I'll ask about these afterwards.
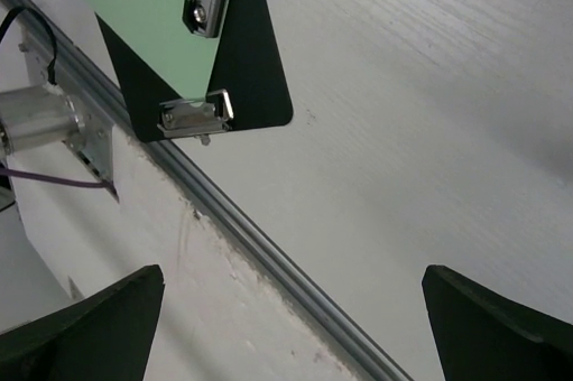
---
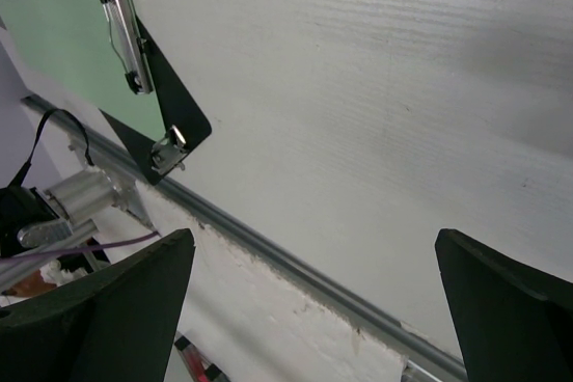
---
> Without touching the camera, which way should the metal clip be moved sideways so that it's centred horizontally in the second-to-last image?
right
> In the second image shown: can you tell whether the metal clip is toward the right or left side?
left
